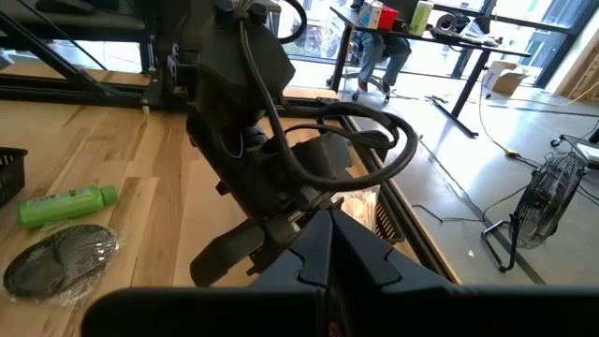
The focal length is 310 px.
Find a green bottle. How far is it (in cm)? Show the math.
Pixel: (51, 209)
Edge pixels: (65, 192), (71, 217)
Size in pixels = √((71 − 65)² + (217 − 192)²) = 26 px
Physical size ≈ 3.2 cm
Depth = focal length × physical size ÷ size in pixels = 310 × 3.2 ÷ 26 = 38.2 cm
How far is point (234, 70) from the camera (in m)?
0.193
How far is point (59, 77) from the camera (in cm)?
62.7
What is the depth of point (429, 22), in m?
2.580
